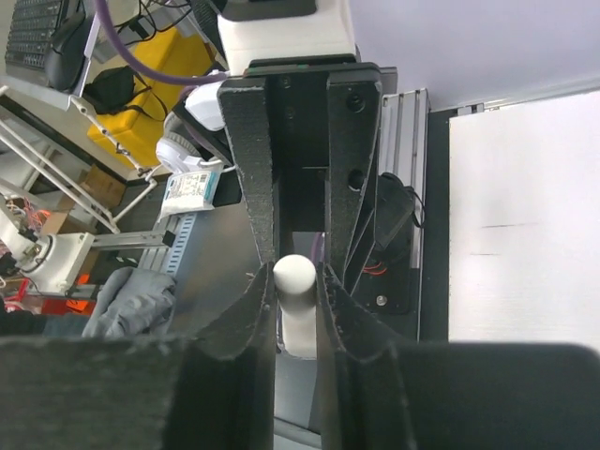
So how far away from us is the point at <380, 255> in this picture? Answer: Roughly 50.3 centimetres from the viewpoint.
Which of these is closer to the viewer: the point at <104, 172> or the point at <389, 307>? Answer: The point at <389, 307>, it seems.
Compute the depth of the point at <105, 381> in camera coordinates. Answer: Somewhere near 3.2 centimetres.
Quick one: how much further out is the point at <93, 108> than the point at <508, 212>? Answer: Estimated 178.9 centimetres.
